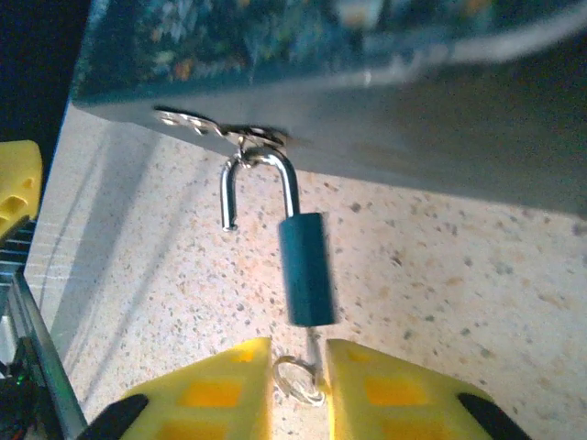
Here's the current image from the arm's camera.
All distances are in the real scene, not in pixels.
distance from the spot at pixel (420,371) to the spot at pixel (54,143) = 69.5cm
sensor-to-spot at pixel (384,181) distance = 11.2cm
nearer the camera, the spot at pixel (54,143) or the spot at pixel (241,150) = The spot at pixel (241,150)
distance the spot at pixel (241,150) to the spot at pixel (561,299) = 8.5cm
